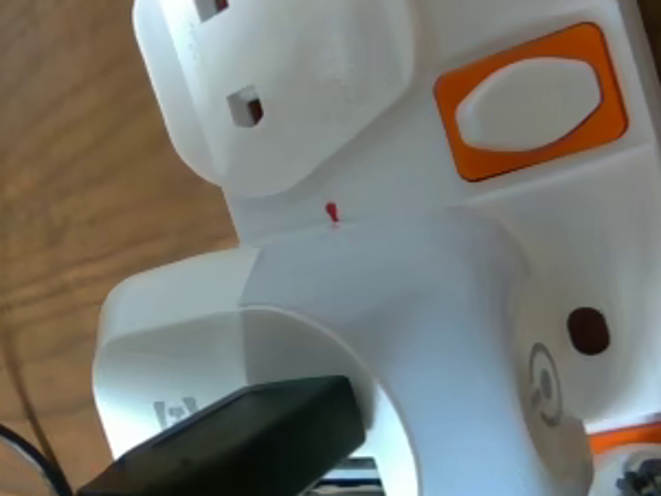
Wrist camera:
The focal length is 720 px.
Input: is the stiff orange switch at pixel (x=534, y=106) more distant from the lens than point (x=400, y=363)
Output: yes
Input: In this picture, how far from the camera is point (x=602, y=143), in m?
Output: Somewhere near 0.10 metres.
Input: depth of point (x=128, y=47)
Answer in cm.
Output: 16 centimetres from the camera.
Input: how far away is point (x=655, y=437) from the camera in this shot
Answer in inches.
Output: 4 inches from the camera.
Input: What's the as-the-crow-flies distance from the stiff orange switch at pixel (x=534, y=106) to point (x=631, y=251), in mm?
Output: Roughly 23 millimetres in a straight line.
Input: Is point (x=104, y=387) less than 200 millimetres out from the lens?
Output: yes
